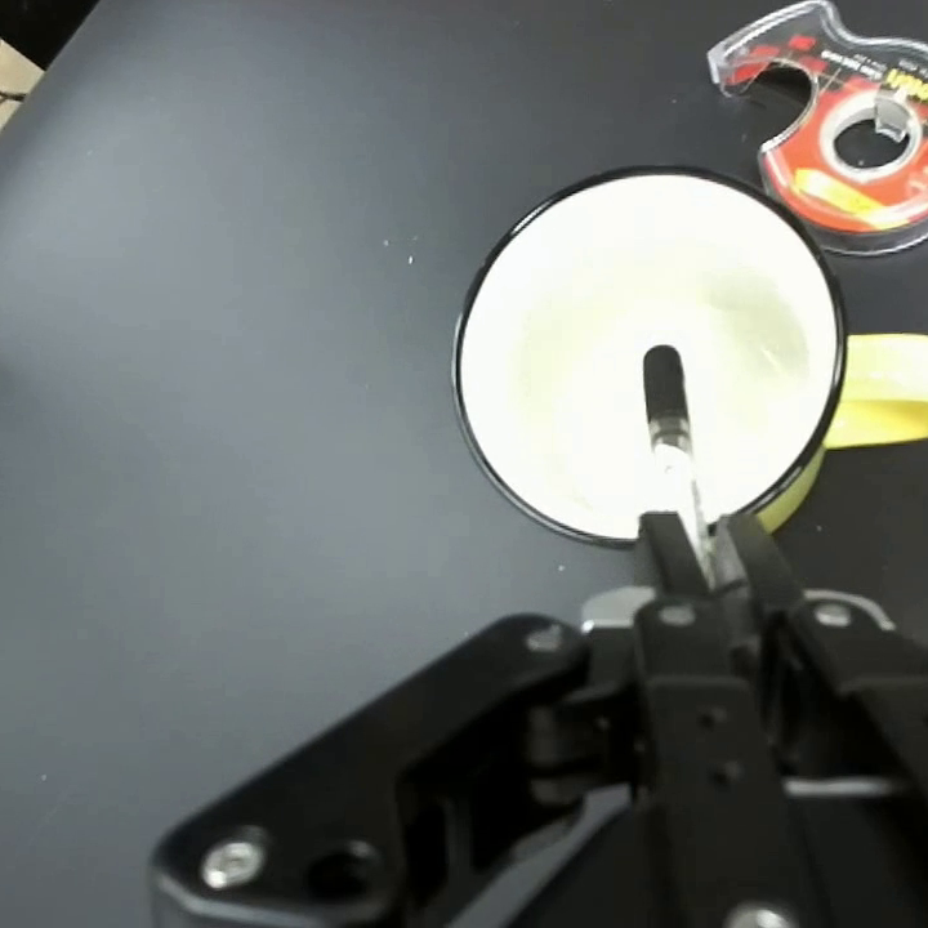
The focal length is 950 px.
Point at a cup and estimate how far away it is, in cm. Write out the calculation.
Pixel: (660, 259)
Edges: (574, 536), (808, 235)
Span in pixels = √((808 − 574)² + (536 − 235)²) = 381 px
Actual span ≈ 8.0 cm
Distance from the camera = focal length × actual span / span in pixels = 950 × 8.0 / 381 = 19.9 cm
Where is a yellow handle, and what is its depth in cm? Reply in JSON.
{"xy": [911, 384], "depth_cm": 22.2}
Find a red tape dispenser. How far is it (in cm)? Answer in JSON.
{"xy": [871, 165], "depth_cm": 29.8}
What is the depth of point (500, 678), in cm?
11.2
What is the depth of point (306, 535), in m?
0.34
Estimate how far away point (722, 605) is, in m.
0.15
